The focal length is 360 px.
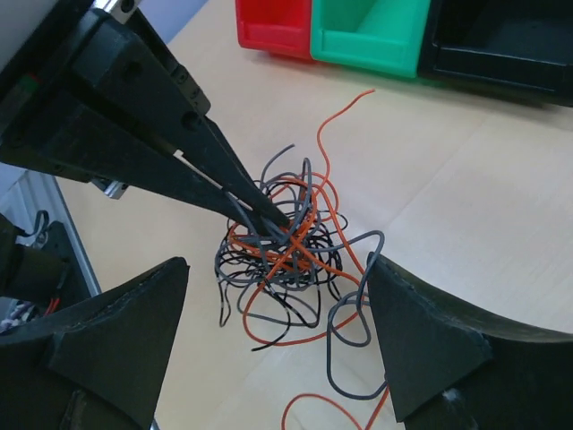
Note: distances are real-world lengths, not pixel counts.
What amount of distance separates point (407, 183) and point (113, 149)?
0.771ft

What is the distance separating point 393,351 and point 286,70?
0.380 meters

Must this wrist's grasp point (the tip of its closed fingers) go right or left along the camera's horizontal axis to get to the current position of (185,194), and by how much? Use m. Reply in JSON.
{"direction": "left", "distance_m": 0.041}

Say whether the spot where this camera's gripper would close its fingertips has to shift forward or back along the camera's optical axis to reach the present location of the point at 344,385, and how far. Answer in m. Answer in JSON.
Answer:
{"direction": "forward", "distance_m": 0.107}

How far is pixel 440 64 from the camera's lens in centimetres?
29.1

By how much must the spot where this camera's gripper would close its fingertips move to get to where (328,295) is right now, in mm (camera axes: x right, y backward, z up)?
(38, -139, -44)

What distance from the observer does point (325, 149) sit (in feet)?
1.146

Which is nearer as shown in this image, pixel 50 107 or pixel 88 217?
pixel 50 107

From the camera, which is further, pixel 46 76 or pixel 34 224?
pixel 34 224

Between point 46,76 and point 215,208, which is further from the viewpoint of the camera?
point 215,208

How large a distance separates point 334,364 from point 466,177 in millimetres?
177

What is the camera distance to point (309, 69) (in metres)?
0.405

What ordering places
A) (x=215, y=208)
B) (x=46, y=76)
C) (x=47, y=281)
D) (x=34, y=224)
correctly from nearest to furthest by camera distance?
(x=46, y=76)
(x=215, y=208)
(x=47, y=281)
(x=34, y=224)

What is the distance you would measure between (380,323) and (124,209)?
407mm

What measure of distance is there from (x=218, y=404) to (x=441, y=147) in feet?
0.935

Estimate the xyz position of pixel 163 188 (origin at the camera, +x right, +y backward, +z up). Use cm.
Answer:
(-5.4, -15.2, 1.2)

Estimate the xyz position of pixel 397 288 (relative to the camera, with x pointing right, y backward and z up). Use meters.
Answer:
(0.033, -0.107, -0.021)

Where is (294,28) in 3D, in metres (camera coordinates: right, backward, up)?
(0.006, -0.382, 0.206)

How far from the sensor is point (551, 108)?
0.886ft

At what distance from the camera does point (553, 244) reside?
0.768 ft

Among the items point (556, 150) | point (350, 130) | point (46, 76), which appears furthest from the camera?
point (350, 130)

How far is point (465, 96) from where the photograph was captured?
30.6cm

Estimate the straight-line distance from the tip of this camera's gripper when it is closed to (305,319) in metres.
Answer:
0.155

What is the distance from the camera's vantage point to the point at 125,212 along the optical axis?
0.447 meters

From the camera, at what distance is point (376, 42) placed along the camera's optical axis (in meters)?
0.322

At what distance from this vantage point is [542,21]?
0.976 feet

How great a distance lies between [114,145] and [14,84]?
3.3 centimetres
